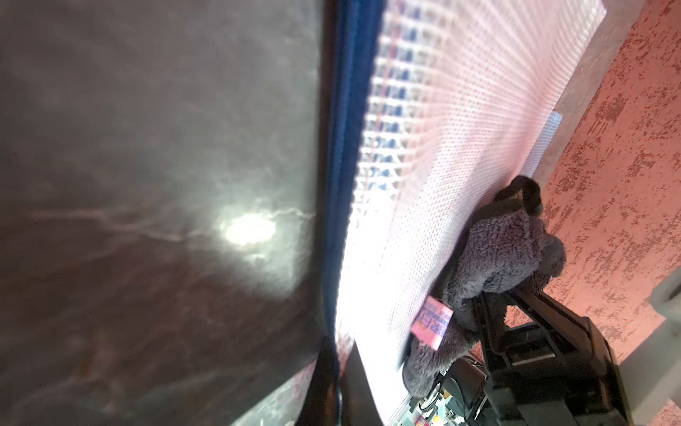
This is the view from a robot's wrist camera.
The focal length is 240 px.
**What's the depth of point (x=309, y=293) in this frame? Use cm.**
I'd estimate 7.2 cm.

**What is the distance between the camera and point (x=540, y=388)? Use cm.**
Maybe 15.4 cm.

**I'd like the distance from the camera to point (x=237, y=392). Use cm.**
It's about 6.8 cm away.

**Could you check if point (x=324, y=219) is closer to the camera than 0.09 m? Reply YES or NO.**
YES

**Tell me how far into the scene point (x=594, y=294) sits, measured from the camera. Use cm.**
Point (x=594, y=294) sits about 50.5 cm away.

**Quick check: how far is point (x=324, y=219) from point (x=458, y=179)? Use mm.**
They're about 83 mm apart.

